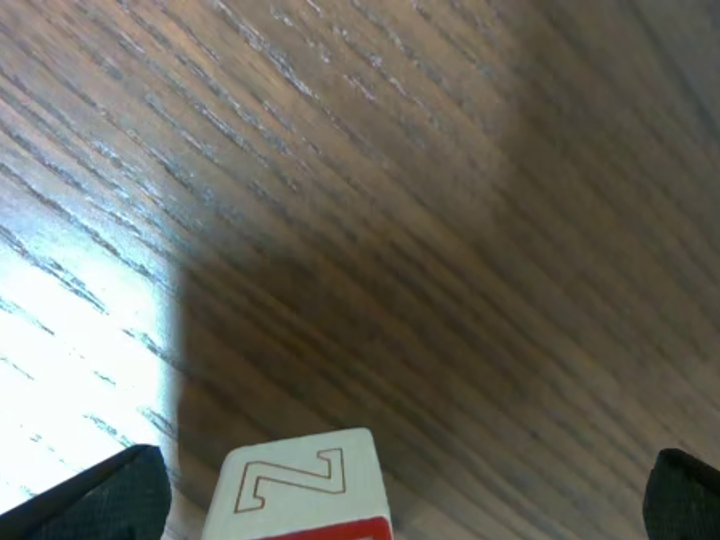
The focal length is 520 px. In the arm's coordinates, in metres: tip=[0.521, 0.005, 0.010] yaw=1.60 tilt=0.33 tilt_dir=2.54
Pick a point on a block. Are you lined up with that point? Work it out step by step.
Block: at (299, 519)
Where the gripper would land: (394, 464)
Offset right in the image ≈ -0.018 m
Offset up in the image ≈ 0.000 m
Image right, in the arm's axes = (cos(yaw), sin(yaw)) = (cos(1.60), sin(1.60)) = (-0.029, 1.000)
Image up, in the arm's axes = (-sin(yaw), cos(yaw)) = (-1.000, -0.029)
Move = offset right × image right + offset up × image up = -0.018 × (-0.029, 1.000) + 0.000 × (-1.000, -0.029) = (0.001, -0.018) m
Goal = tip + move = (0.521, 0.005) + (0.001, -0.018) = (0.522, -0.013) m
Length of the move = √(0.001² + (-0.018)²) = 0.018 m
Lined up (within 0.02 m)? 0.018 < 0.02, so yes
